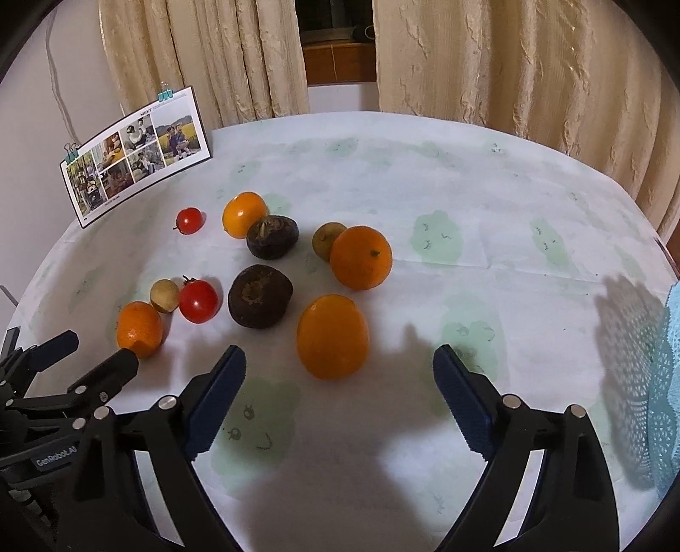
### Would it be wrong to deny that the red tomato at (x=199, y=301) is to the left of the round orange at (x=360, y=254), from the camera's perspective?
Yes.

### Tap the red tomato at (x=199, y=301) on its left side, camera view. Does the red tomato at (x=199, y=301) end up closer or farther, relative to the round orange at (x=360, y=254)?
Closer.

